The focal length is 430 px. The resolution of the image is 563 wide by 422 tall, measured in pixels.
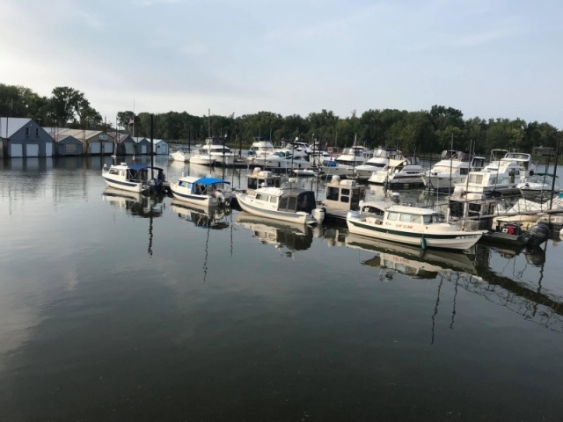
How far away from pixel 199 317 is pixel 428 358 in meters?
7.82

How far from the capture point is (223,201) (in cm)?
3881

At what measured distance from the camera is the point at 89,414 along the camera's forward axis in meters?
10.1

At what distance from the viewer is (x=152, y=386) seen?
36.8ft

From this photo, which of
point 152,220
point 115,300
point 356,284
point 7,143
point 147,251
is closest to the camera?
point 115,300

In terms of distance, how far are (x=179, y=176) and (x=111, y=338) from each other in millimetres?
53101

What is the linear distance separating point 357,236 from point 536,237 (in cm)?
1107

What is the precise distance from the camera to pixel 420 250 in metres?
26.1

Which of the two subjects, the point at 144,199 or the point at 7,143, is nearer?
the point at 144,199

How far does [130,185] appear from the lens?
146 feet

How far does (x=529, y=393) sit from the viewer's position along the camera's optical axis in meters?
11.6

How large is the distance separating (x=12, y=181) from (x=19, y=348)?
140 feet

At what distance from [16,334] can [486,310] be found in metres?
17.0

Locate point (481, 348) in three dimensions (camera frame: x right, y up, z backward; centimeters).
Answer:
(655, -450, -1407)

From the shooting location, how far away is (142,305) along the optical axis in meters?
16.2

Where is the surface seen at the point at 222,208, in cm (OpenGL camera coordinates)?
(-534, 20, -3866)

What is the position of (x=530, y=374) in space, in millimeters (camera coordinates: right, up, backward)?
(7292, -4797, -12578)

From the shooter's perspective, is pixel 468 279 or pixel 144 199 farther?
pixel 144 199

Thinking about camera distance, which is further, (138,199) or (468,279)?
(138,199)

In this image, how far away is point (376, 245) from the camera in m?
27.1

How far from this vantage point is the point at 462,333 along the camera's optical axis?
49.7 ft

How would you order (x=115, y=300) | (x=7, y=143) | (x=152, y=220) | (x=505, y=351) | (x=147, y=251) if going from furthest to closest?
1. (x=7, y=143)
2. (x=152, y=220)
3. (x=147, y=251)
4. (x=115, y=300)
5. (x=505, y=351)

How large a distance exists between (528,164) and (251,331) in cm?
5636
